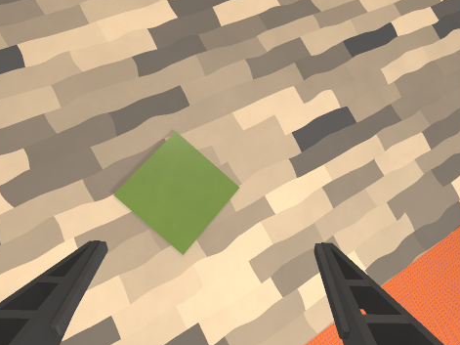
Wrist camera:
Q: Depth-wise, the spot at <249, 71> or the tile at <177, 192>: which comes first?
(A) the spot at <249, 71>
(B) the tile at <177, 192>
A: (B)
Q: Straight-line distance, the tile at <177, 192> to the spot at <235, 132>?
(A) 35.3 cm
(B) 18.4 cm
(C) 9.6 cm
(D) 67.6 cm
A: (C)
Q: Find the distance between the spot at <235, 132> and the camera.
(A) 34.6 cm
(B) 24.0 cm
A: (A)
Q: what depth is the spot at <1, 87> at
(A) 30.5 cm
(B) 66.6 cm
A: (A)
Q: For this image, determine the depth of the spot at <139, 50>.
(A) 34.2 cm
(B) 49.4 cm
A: (A)
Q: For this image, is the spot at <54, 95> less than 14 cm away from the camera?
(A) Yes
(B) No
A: (B)
